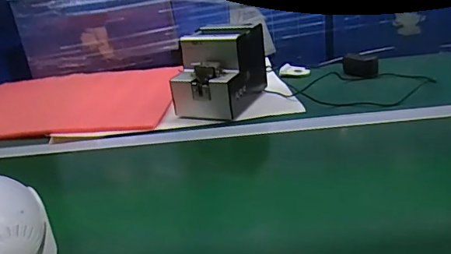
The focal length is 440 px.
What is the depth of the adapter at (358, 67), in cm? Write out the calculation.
Endpoints: (342, 64), (378, 67)
Physical size ≈ 8.2 cm
Size in the image = √((378 − 342)² + (67 − 64)²) = 36 px
Distance from the camera = focal length × physical size ÷ size in the image = 440 × 8.2 ÷ 36 = 100.2 cm
